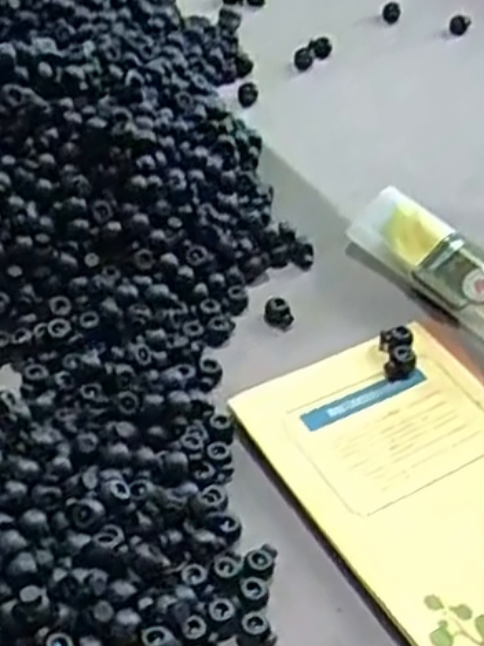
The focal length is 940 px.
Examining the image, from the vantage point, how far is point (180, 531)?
1.477ft

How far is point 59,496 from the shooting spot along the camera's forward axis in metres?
0.449

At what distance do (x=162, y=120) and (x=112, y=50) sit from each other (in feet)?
0.230

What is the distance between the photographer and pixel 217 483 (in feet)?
1.585

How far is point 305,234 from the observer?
64.0 centimetres

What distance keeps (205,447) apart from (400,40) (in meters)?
0.482

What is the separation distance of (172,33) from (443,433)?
0.409 m

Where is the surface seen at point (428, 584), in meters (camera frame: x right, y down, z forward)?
(0.090, 0.126, 0.441)

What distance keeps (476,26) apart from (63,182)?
44.2cm

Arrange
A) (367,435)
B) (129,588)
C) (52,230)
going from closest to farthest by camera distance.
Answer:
(129,588) < (367,435) < (52,230)

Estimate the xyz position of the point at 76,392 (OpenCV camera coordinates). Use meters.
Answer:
(-0.091, 0.039, 0.518)

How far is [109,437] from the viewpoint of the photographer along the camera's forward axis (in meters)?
0.479

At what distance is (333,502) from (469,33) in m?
0.516

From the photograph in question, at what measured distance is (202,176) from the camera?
63.4 cm

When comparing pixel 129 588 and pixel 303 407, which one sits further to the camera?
pixel 303 407

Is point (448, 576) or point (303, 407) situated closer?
point (448, 576)

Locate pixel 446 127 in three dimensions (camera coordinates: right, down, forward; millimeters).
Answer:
(159, -150, 756)

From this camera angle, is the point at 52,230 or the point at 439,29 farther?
the point at 439,29

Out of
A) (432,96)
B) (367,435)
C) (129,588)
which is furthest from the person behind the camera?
(432,96)

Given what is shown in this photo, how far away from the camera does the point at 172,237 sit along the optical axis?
1.936 feet

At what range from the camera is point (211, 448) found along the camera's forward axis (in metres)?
0.496

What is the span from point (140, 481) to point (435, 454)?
0.528 ft

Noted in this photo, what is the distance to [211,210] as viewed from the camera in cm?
61.5
